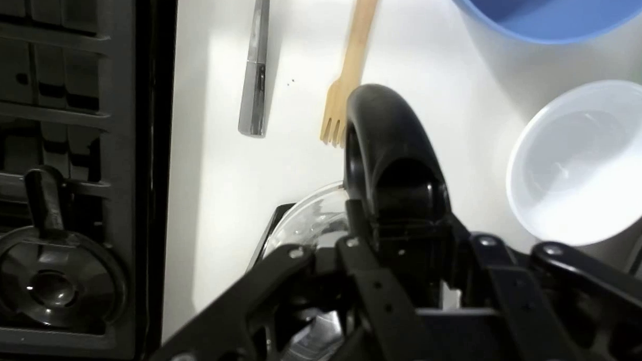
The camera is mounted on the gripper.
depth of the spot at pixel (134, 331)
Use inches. Around 13in.
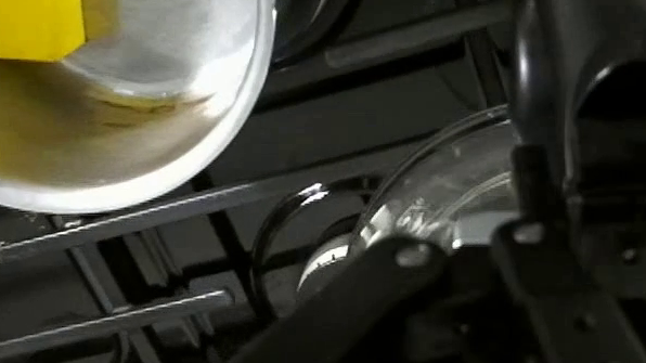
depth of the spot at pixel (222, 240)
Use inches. Around 17in.
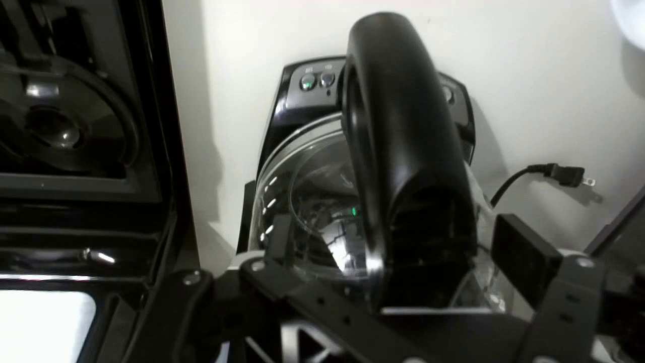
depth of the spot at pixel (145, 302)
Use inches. Around 11in.
